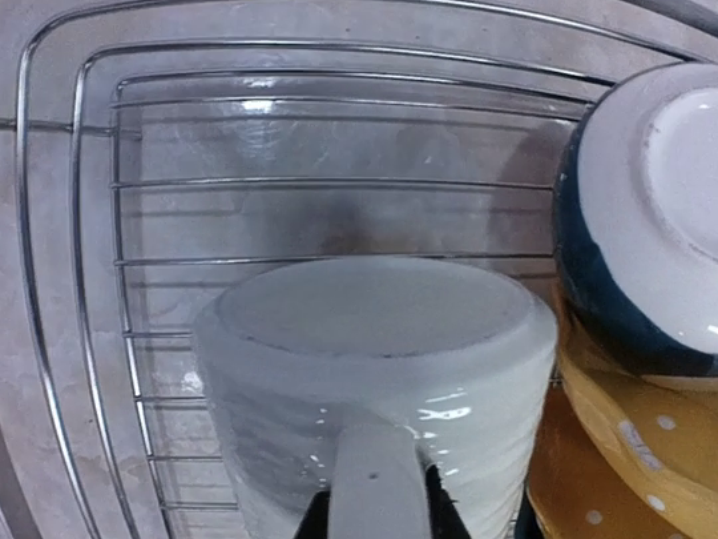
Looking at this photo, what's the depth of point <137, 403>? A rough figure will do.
About 21 cm.
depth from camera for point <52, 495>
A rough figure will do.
The camera is 21 cm from point <52, 495>.
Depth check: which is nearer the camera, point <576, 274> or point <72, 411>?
The nearer one is point <576, 274>.
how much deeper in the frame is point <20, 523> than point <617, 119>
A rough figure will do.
It's 9 cm deeper.
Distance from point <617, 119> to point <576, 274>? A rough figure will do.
That's roughly 5 cm.
